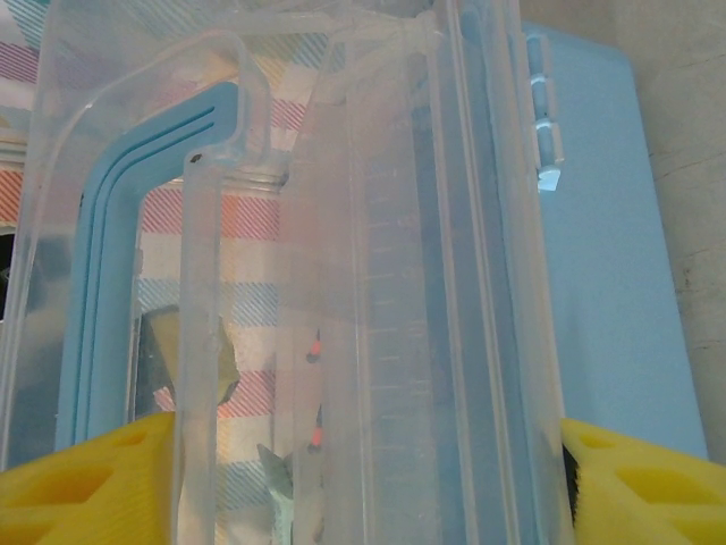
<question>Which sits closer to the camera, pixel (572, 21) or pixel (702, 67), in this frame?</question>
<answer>Pixel (702, 67)</answer>
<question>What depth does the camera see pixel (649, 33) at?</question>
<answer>0.188 meters</answer>
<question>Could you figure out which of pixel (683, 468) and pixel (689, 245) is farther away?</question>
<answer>Pixel (689, 245)</answer>
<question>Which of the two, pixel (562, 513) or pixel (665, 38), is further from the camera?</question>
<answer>Pixel (665, 38)</answer>
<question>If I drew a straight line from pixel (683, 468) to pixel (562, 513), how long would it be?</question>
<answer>0.020 meters</answer>
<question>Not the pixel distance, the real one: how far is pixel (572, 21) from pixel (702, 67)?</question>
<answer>0.081 meters</answer>
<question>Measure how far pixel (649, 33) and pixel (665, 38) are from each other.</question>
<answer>0.008 meters</answer>
